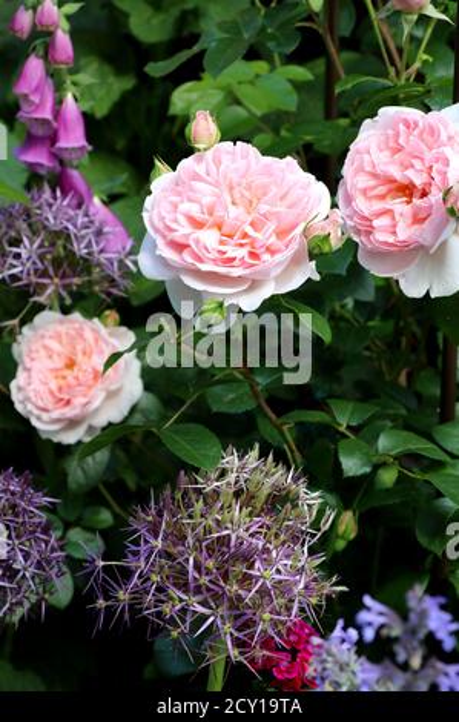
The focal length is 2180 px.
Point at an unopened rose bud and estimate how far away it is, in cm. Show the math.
Position in the image: (326, 234)
Edge pixels: (310, 254), (340, 212)
Size in the image = sqrt((340 - 310)^2 + (254 - 212)^2) = 52 px
True size: about 2.5 cm
Depth = focal length * true size / size in the image = 2180 * 2.5 / 52 = 104.8 cm
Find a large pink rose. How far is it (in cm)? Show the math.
Position in the image: (231, 226)
Edge pixels: (138, 258), (329, 194)
Size in the image = sqrt((329 - 138)^2 + (258 - 194)^2) = 201 px
True size: about 10.0 cm
Depth = focal length * true size / size in the image = 2180 * 10.0 / 201 = 108.5 cm
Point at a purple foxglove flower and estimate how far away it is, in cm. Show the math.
Position in the image: (71, 132)
Edge pixels: (69, 92), (72, 162)
Size in the image = sqrt((72 - 69)^2 + (162 - 92)^2) = 70 px
True size: about 4.2 cm
Depth = focal length * true size / size in the image = 2180 * 4.2 / 70 = 130.8 cm
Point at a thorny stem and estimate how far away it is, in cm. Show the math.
Position in the image: (274, 420)
Edge pixels: (243, 369), (300, 464)
Size in the image = sqrt((300 - 243)^2 + (464 - 369)^2) = 111 px
True size: about 6.2 cm
Depth = focal length * true size / size in the image = 2180 * 6.2 / 111 = 121.8 cm
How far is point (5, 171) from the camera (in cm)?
152.1
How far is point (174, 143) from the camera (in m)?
1.68
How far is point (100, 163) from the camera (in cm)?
164.2
